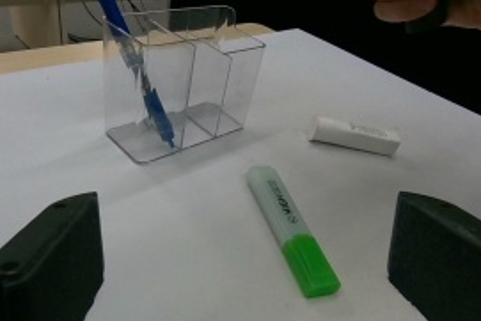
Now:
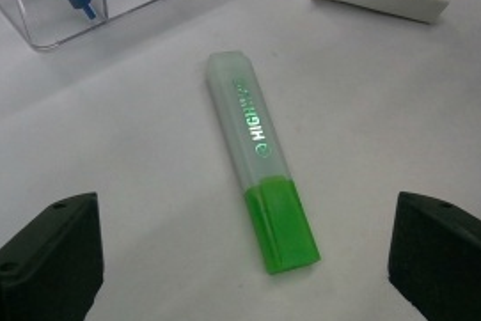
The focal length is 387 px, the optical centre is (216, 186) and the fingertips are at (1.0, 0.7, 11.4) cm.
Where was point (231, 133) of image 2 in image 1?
[269, 211]
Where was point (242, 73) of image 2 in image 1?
[272, 178]
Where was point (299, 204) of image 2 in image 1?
[321, 252]
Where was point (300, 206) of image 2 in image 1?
[322, 253]
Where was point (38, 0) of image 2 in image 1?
[137, 137]
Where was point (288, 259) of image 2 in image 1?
[318, 282]
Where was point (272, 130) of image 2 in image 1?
[296, 209]
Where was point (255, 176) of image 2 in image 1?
[288, 234]
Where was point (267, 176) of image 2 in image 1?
[297, 233]
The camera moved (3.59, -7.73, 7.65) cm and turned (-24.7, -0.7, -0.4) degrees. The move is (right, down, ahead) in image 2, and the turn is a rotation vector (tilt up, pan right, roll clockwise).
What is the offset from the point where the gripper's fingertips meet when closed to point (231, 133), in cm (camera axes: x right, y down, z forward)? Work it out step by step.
Same point in image 1: (269, 211)
Lens distortion: small
With the camera's turn undone = (269, 211) rotated by (24.7, 0.7, 0.4) degrees = (278, 38)
Shift in y = 38 − 133 = -95 px
Pixels from centre = 38 − 186 = -148 px
Depth = (focal length × move down − pixels from centre × move ahead) ÷ shift = (387 × (-7.73) − (-148) × 7.65) ÷ (-95) = (-2991.51 − (-1132.2)) ÷ (-95) = -1859.31 ÷ (-95) = 19.6 cm
Right of the camera = (x − centre x) × depth ÷ focal length = (231 − 216) × 19.6 ÷ 387 = 0.8 cm
Down from the camera = (y − centre y) × depth ÷ focal length = (133 − 186) × 19.6 ÷ 387 = -2.7 cm
Offset = (right, down, depth) − fingertips = (0.8, -2.7, 19.6) − (1.0, 0.7, 11.4) = (-0.2, -3.4, 8.2) cm
Would closing now pinch that exact spot? no
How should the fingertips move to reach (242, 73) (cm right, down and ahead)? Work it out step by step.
Same point in image 1: (272, 178)
Lens distortion: small
With the camera's turn undone = (272, 178) rotated by (24.7, 0.7, 0.4) degrees = (284, -2)
Shift in y = -2 − 73 = -75 px
Pixels from centre = -2 − 186 = -188 px
Depth = (focal length × move down − pixels from centre × move ahead) ÷ shift = (387 × (-7.73) − (-188) × 7.65) ÷ (-75) = (-2991.51 − (-1438.2)) ÷ (-75) = -1553.31 ÷ (-75) = 20.7 cm
Right of the camera = (x − centre x) × depth ÷ focal length = (242 − 216) × 20.7 ÷ 387 = 1.4 cm
Down from the camera = (y − centre y) × depth ÷ focal length = (73 − 186) × 20.7 ÷ 387 = -6.0 cm
Offset = (right, down, depth) − fingertips = (1.4, -6.0, 20.7) − (1.0, 0.7, 11.4) = (0.4, -6.7, 9.3) cm
Would closing now pinch that exact spot? no
